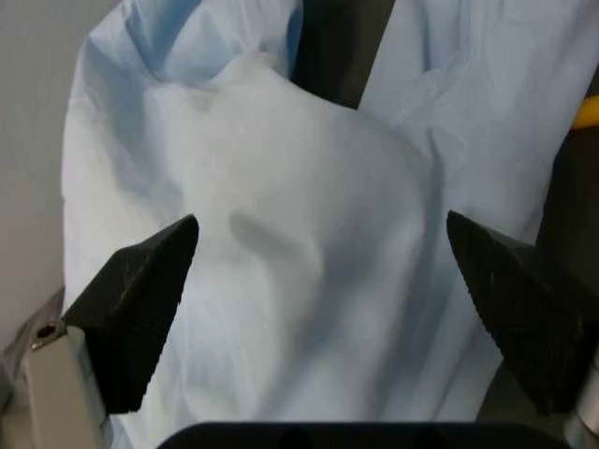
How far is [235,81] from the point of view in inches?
6.36

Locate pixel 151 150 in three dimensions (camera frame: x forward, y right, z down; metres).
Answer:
(0.200, -0.096, -0.038)

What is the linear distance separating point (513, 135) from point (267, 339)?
13.1cm

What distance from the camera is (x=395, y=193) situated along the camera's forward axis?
0.425 feet

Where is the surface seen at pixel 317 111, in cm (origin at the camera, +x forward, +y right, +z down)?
(13.3, 0.9, -3.8)

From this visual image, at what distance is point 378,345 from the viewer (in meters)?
0.13

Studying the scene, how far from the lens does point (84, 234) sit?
0.21 m

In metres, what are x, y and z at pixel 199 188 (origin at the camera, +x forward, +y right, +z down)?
(0.161, -0.051, -0.015)

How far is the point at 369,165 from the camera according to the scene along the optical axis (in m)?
0.13

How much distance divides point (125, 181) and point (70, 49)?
0.679 feet

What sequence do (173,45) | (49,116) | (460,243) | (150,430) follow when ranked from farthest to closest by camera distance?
(49,116) > (173,45) > (150,430) > (460,243)

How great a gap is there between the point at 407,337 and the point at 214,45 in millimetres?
197

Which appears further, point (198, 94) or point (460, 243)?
point (198, 94)

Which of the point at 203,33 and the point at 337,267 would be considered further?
the point at 203,33

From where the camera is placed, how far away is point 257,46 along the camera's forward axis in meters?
0.20

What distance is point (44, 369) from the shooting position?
62 millimetres

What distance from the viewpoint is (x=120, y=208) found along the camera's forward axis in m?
0.19

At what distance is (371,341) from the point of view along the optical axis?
126mm

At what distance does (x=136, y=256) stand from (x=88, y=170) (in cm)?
15.0

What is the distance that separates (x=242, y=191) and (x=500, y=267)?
104 mm

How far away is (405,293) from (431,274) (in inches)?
0.67

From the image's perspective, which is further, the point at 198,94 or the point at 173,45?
the point at 173,45

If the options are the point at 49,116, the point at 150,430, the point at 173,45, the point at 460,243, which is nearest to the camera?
the point at 460,243
